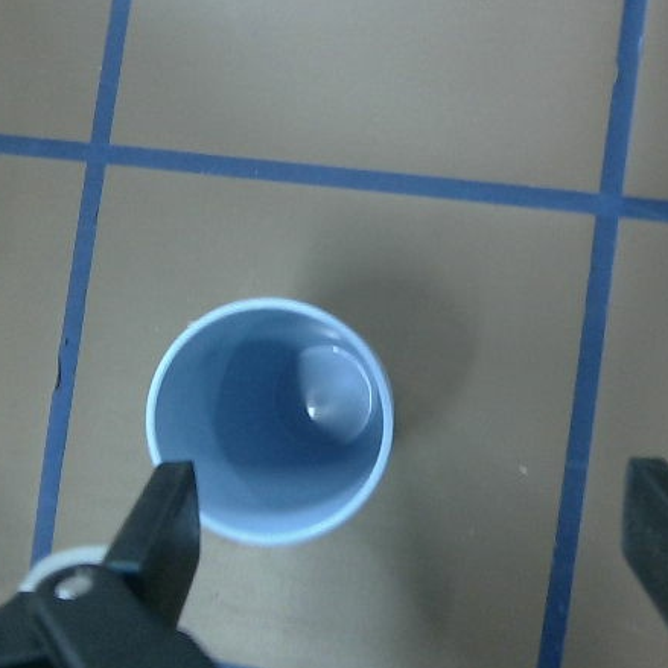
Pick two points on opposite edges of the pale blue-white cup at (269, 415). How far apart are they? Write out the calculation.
Physical span ≈ 8.1 cm
Opposite edges: (194, 323), (351, 515)
Span in pixels = √((351 - 194)² + (515 - 323)²) = 248 px
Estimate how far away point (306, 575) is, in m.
0.35
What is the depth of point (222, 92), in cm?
36.7
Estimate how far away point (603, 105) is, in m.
0.34
